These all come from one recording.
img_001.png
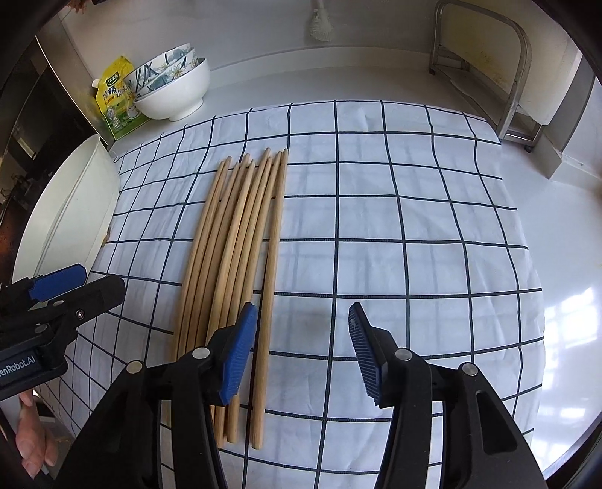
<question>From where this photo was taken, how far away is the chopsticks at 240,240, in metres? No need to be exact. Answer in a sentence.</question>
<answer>The depth is 0.16 m.</answer>
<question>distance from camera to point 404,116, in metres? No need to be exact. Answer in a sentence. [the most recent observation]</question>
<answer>That's 0.18 m.</answer>
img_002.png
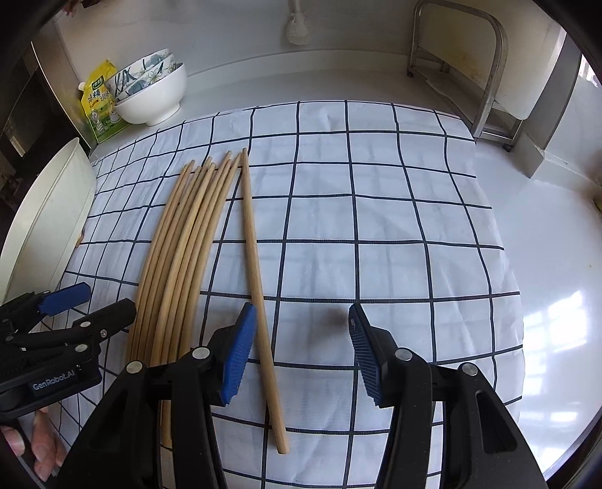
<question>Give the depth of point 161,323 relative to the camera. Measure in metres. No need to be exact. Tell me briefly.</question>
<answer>Looks like 0.13 m.</answer>
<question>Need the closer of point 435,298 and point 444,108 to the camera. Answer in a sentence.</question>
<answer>The closer one is point 435,298.</answer>
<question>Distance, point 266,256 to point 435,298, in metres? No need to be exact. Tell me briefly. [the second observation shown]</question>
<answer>Looks like 0.11 m.</answer>
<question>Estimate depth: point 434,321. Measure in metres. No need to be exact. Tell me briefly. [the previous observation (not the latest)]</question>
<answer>Roughly 0.12 m.</answer>
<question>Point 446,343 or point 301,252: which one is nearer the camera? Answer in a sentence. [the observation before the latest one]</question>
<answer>Point 446,343 is the nearer one.</answer>
